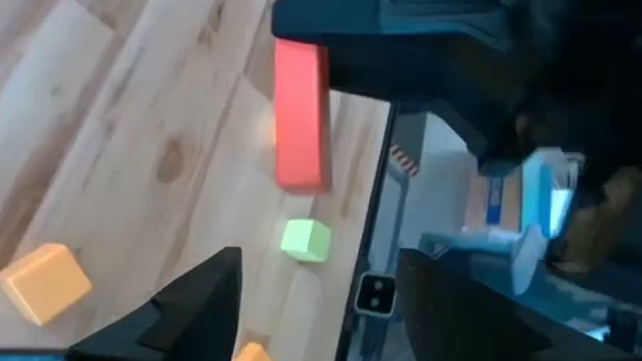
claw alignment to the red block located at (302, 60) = left: 0.006m and up: 0.050m
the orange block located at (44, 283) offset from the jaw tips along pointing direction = 0.087m
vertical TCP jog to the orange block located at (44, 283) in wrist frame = down: 0.059m
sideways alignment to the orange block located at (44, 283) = left: 0.134m
